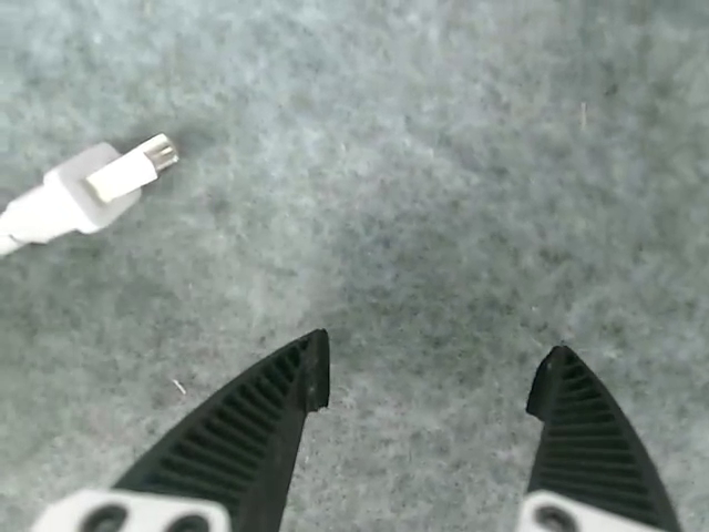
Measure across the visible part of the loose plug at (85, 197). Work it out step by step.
True size ≈ 1.6 cm
Opposite edges: (64, 161), (103, 228)
Size in pixels = √((103 - 64)² + (228 - 161)²) = 78 px
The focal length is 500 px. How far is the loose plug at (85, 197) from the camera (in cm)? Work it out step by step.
Depth = focal length · true size / size in pixels = 500 · 1.6 / 78 = 10.3 cm
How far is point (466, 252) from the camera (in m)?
0.128
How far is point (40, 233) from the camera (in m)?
0.111
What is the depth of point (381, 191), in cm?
12.4
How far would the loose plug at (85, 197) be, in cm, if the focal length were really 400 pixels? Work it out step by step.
Depth = focal length · true size / size in pixels = 400 · 1.6 / 78 = 8.2 cm
